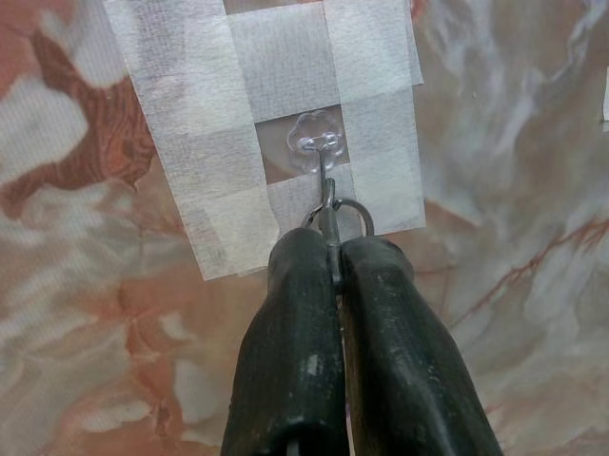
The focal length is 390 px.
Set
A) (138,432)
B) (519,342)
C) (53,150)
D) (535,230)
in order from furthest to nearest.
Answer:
(519,342) > (535,230) > (138,432) > (53,150)

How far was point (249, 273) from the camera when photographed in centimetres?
15.9

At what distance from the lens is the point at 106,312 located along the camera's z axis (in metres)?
0.144

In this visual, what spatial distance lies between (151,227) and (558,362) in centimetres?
28.9

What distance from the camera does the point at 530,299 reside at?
238 mm

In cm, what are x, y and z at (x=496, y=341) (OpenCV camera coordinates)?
(11.6, 7.1, 23.9)

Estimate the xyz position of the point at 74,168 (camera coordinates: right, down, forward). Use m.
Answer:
(-0.076, -0.019, 0.124)

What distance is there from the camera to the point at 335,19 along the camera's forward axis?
13.7 centimetres

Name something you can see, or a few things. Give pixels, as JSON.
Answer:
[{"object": "thin metal key ring", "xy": [336, 211]}]

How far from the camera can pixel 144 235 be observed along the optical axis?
13.9 centimetres

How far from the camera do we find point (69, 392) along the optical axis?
149mm

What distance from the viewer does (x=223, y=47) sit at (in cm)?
12.7

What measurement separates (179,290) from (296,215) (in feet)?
0.180

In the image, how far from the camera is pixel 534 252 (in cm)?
22.3

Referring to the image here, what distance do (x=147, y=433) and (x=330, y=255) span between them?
0.426 ft

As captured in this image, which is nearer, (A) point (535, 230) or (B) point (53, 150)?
(B) point (53, 150)

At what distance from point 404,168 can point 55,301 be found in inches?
5.74

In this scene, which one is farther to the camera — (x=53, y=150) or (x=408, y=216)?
(x=408, y=216)
